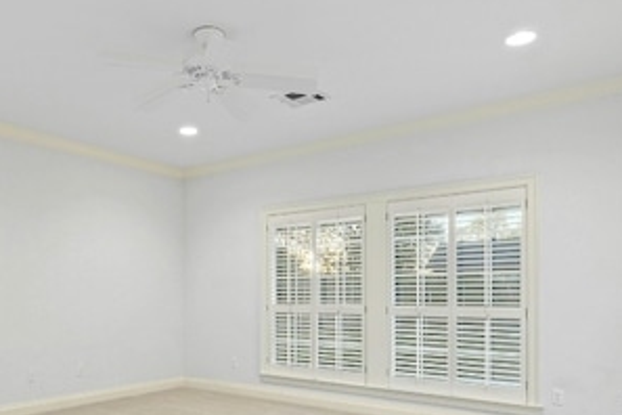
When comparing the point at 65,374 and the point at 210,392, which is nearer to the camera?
the point at 65,374

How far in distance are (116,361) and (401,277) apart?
3.16 metres

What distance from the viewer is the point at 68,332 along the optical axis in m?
5.39

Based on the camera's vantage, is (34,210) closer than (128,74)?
No

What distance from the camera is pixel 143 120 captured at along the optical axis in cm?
511

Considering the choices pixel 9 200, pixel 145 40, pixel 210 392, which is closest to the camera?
pixel 145 40

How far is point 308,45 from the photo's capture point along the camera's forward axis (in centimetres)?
377

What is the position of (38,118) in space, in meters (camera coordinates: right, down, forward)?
(-2.45, -0.79, 4.91)

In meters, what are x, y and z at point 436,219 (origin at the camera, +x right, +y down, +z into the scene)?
(1.07, 0.15, 5.39)

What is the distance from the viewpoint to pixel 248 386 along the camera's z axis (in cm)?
617

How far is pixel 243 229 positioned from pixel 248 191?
432mm

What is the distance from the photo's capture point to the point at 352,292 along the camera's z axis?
5.76 m

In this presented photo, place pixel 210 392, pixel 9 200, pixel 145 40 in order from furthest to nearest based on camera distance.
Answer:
1. pixel 210 392
2. pixel 9 200
3. pixel 145 40

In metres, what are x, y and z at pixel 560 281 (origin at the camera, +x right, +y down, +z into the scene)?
(1.89, 0.63, 4.80)

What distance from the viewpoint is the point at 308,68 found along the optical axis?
3881mm

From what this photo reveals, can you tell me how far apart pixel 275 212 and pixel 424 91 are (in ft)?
7.22

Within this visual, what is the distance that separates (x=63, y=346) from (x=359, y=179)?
3.42 m

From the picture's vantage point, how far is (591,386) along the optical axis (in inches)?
180

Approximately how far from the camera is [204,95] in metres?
4.55

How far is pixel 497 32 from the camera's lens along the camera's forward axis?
12.6 feet

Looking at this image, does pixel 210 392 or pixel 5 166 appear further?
pixel 210 392

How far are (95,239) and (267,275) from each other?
193 centimetres

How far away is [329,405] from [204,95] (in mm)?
3206
